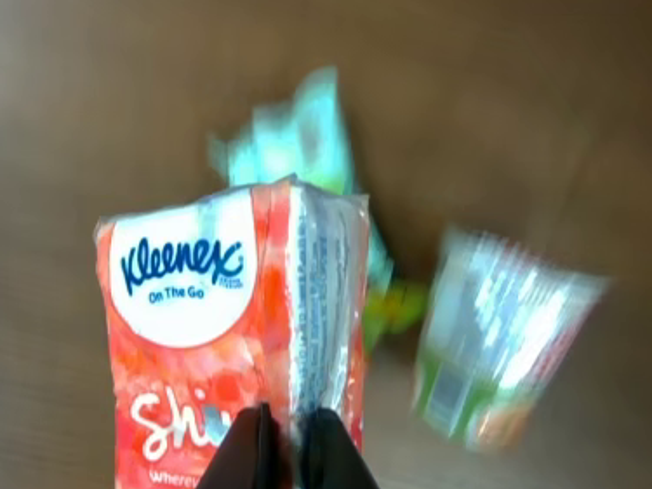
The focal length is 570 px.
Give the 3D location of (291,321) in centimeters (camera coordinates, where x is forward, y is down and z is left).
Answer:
(9.0, 1.2, 0.6)

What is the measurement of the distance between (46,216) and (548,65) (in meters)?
0.335

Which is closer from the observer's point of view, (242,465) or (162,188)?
(242,465)

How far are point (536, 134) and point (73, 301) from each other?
31.8 cm

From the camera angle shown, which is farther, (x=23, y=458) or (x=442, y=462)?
(x=442, y=462)

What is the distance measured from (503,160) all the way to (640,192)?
0.104m

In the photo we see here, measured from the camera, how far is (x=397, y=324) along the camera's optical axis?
362 mm

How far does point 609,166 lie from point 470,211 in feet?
0.337

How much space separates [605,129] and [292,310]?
366 mm

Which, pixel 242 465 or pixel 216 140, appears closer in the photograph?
pixel 242 465

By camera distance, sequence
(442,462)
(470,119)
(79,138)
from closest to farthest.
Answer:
(79,138) → (470,119) → (442,462)

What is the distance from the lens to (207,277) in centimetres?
10.1

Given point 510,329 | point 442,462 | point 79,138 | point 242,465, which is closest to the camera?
point 242,465

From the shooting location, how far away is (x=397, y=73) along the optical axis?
35.8 cm

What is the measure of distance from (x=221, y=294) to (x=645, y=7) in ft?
1.309

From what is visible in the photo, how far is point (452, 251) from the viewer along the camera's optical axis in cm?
31.6

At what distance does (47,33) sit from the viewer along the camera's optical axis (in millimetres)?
319

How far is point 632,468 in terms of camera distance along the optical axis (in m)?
0.434

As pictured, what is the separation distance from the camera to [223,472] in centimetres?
7.0

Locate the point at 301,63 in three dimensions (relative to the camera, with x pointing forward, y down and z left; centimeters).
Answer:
(34.7, -11.2, 1.5)

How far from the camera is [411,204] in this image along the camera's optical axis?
1.222 ft

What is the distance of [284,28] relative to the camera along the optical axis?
34.2cm

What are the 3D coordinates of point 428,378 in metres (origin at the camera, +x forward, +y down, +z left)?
(0.335, 0.078, -0.059)
